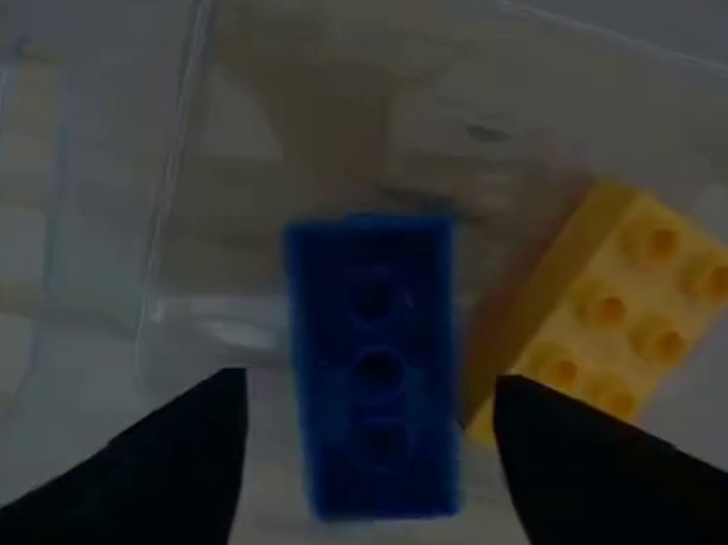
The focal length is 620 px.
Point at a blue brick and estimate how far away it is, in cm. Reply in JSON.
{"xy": [371, 263], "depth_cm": 12.6}
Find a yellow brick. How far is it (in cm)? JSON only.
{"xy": [590, 329], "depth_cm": 13.1}
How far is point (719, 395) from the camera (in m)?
0.163
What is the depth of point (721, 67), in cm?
13.9
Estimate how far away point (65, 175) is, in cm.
14.7
